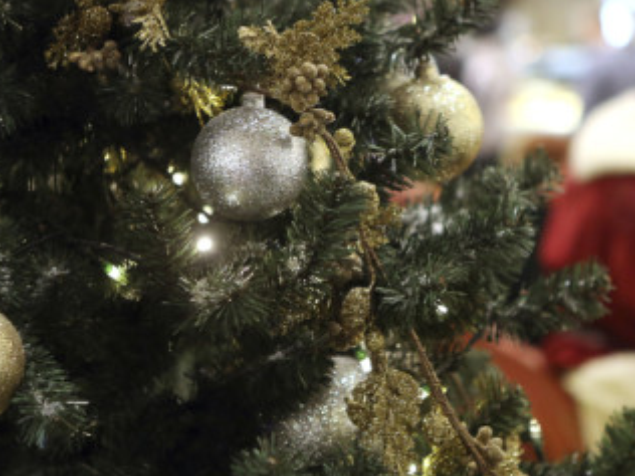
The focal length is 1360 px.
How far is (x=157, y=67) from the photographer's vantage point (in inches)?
42.3

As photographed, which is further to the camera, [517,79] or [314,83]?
[517,79]

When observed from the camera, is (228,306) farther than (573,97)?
No

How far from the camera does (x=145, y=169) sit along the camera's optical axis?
4.00 ft

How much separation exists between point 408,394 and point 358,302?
0.09m

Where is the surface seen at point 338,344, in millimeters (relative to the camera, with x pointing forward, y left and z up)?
(1113, -17, -87)

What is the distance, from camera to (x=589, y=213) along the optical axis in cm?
351

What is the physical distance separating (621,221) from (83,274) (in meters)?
2.52

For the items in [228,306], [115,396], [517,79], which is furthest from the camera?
[517,79]

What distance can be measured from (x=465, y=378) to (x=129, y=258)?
1.32 feet

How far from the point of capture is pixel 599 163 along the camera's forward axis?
351cm

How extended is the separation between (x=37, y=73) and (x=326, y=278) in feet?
0.97

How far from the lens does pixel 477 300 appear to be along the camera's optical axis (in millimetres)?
1110

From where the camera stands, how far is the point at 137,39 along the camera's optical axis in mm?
1098

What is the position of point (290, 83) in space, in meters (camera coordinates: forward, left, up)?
(1.03, 0.02, 0.12)

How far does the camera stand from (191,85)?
1.09m

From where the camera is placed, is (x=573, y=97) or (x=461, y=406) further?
(x=573, y=97)

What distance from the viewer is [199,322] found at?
1.01 m

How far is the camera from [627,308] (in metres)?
3.38

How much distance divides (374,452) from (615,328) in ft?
8.15

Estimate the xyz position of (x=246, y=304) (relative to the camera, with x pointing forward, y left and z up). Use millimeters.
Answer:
(996, 52, -48)

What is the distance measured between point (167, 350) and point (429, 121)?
31 centimetres

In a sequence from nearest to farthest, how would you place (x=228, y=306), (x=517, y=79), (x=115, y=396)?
(x=228, y=306)
(x=115, y=396)
(x=517, y=79)
